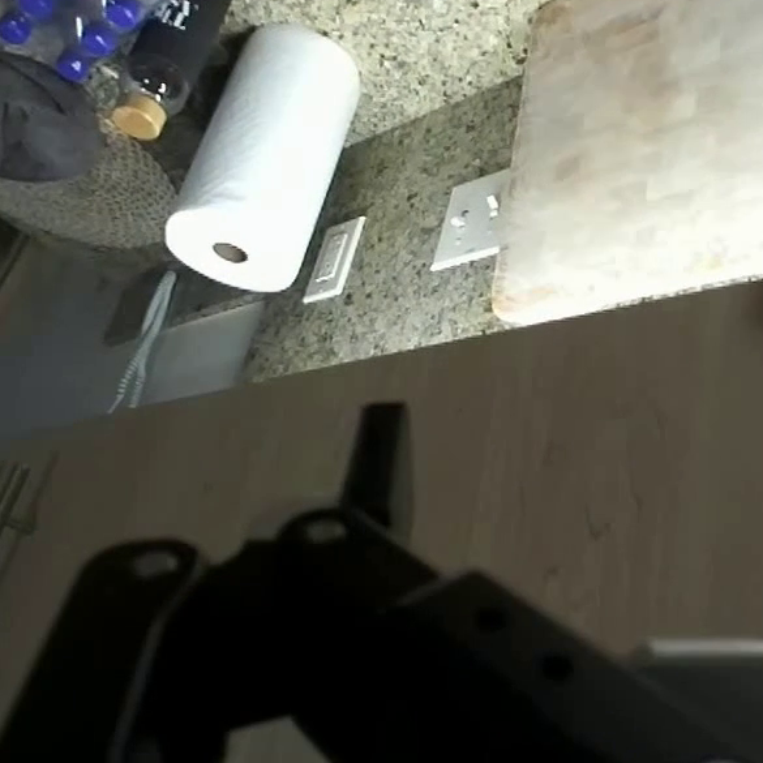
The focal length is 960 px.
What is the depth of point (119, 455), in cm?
66.8
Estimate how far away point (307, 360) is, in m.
1.151
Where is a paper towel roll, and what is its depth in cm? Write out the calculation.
Pixel: (261, 171)
Edge pixels: (217, 281), (322, 37)
Apparent size = sqrt((322 - 217)^2 + (281 - 37)^2) = 266 px
Actual size: about 32.4 cm
Distance = focal length * actual size / apparent size = 960 * 32.4 / 266 = 116.9 cm
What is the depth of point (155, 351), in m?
1.457
